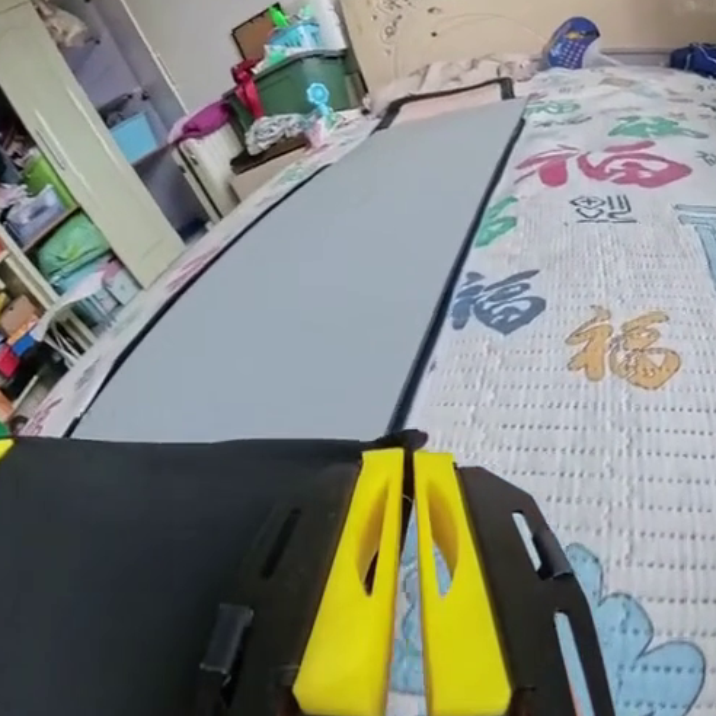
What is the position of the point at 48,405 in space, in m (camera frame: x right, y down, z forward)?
(-0.697, 0.064, 0.787)

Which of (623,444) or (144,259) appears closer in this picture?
(623,444)

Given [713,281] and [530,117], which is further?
[530,117]

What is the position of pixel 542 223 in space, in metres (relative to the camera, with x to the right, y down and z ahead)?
(0.190, -0.152, 0.410)

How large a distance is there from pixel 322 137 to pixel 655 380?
6.271 ft

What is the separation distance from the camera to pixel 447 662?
53 mm

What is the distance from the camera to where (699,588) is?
124 mm

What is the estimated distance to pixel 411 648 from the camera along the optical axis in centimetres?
16.5

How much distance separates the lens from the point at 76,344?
2346mm

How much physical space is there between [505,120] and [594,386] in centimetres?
90.3

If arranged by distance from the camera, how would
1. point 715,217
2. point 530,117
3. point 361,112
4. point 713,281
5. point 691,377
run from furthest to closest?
point 361,112 → point 530,117 → point 715,217 → point 713,281 → point 691,377

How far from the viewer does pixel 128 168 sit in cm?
263.5

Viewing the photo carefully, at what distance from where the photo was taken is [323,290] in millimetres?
473

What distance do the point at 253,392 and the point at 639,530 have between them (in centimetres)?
32.4

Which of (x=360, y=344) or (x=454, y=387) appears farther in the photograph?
(x=360, y=344)

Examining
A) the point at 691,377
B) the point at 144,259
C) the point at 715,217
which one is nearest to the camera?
the point at 691,377

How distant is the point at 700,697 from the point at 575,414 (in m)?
0.169

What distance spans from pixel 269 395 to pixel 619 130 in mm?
751

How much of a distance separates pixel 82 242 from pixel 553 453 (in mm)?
3118

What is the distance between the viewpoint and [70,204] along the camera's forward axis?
93.03 inches

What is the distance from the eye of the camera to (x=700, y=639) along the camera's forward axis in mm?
107

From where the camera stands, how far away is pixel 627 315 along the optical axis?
26.5 cm

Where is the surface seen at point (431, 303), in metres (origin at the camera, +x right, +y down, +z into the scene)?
(0.064, -0.049, 0.362)
